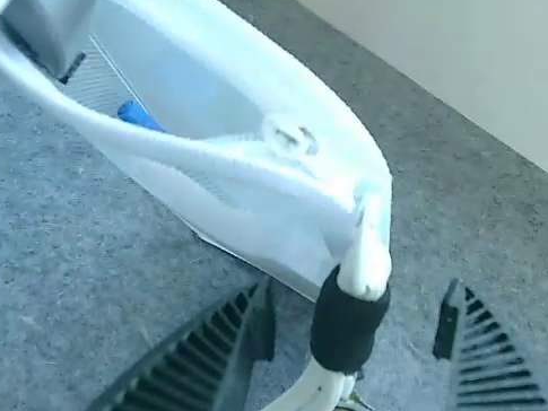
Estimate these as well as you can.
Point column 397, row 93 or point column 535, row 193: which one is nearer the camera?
point column 535, row 193
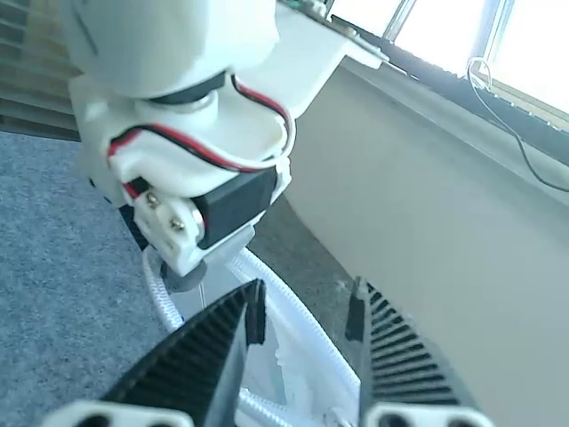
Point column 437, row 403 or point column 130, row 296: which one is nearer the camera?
point column 437, row 403
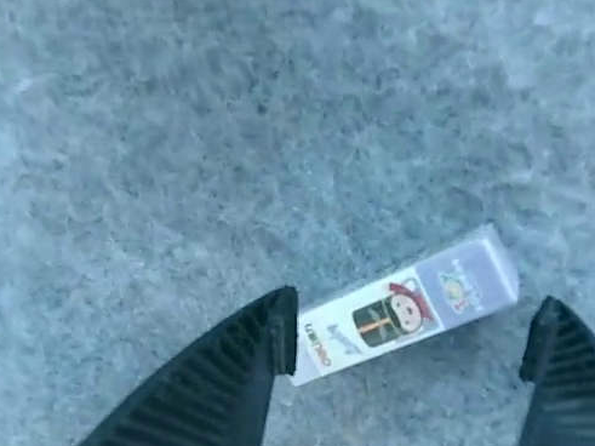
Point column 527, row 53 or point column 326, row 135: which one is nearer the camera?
point column 527, row 53
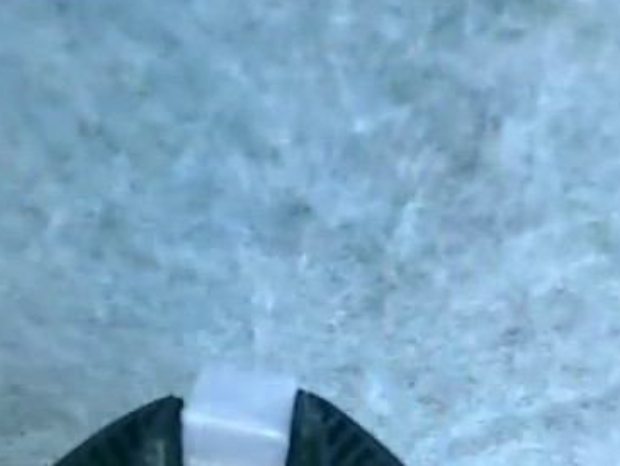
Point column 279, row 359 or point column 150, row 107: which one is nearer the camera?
point column 150, row 107
